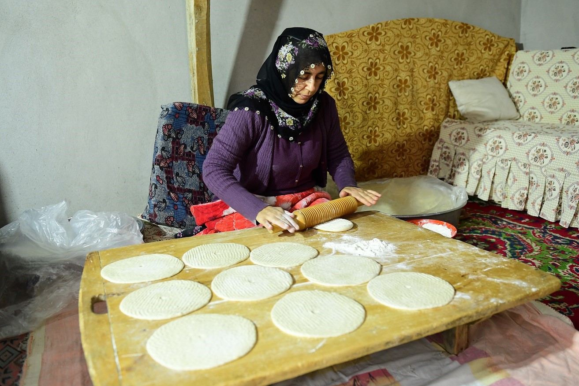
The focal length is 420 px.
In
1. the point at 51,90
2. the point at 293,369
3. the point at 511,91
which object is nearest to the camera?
the point at 293,369

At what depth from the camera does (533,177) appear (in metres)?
2.67

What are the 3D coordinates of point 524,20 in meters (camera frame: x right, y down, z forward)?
(1.98, -1.45, 3.49)

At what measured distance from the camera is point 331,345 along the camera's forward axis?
0.85m

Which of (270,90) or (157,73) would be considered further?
(157,73)

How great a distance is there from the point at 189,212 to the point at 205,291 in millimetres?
1045

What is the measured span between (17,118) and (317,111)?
1.49 metres

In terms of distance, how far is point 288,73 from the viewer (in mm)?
1652

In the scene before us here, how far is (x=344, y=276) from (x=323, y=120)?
3.09ft

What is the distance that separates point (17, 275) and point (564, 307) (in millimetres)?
2217

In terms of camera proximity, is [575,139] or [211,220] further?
[575,139]

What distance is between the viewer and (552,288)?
3.54 ft

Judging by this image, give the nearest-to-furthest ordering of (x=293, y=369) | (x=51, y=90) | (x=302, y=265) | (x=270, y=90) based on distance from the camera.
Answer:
(x=293, y=369)
(x=302, y=265)
(x=270, y=90)
(x=51, y=90)

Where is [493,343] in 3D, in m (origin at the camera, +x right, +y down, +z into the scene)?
(0.66, 0.49, 1.37)

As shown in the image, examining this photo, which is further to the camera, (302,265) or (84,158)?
(84,158)

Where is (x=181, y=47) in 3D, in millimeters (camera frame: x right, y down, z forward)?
(-603, -814, 2323)

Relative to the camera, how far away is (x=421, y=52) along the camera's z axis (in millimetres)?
3021

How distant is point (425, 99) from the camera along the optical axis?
313cm

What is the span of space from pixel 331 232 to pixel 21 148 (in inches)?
65.5

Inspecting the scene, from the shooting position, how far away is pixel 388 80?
2.93 m

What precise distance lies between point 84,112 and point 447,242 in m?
1.89

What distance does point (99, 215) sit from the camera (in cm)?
200

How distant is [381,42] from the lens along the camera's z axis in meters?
2.85
